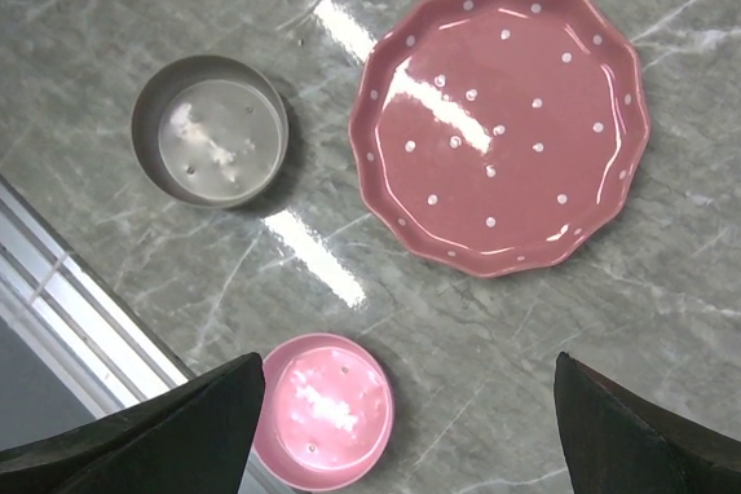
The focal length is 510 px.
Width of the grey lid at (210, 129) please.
About 10.9 centimeters, judging by the image.
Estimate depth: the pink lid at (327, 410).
About 38.7 centimeters from the camera.
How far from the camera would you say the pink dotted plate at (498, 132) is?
About 34.8 centimeters.
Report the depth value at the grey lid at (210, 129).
Close to 38.7 centimeters.
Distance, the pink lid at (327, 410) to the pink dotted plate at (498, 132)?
Just about 23.8 centimeters.
